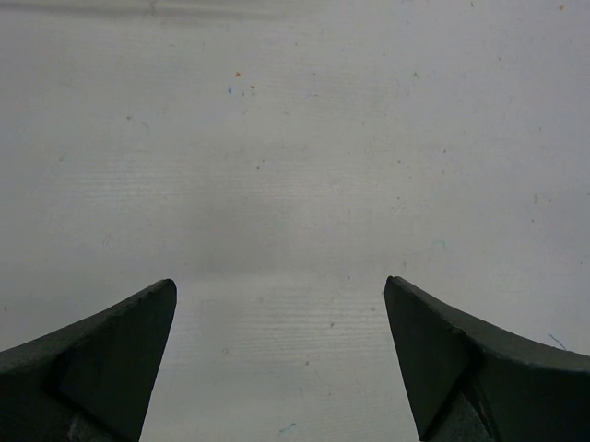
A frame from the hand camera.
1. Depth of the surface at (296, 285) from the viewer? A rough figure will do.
28 centimetres
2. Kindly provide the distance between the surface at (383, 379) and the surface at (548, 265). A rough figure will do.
19 centimetres
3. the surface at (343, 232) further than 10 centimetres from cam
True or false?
True
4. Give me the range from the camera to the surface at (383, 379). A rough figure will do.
30 centimetres
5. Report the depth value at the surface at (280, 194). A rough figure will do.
28 centimetres
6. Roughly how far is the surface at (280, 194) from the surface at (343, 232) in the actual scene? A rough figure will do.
6 centimetres
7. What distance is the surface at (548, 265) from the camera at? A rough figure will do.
33 centimetres
